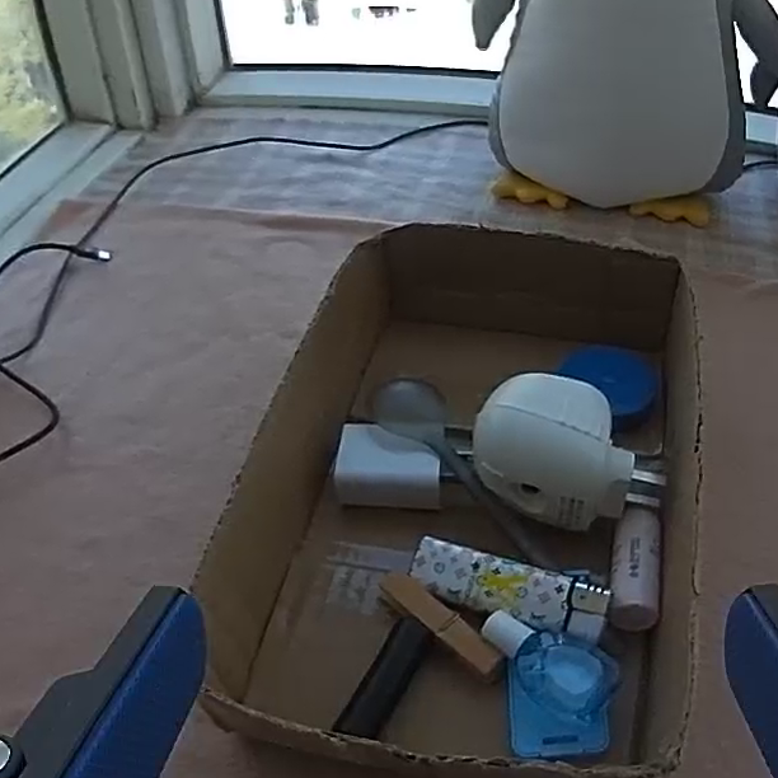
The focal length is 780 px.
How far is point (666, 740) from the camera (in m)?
0.222
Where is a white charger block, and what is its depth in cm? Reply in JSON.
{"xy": [383, 468], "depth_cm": 33.6}
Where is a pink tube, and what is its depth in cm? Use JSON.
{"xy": [637, 563], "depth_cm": 29.8}
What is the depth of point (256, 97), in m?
0.653
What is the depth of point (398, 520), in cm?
34.2
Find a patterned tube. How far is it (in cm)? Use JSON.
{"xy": [501, 576], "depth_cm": 29.7}
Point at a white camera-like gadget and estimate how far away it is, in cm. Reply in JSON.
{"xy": [552, 449], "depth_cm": 30.6}
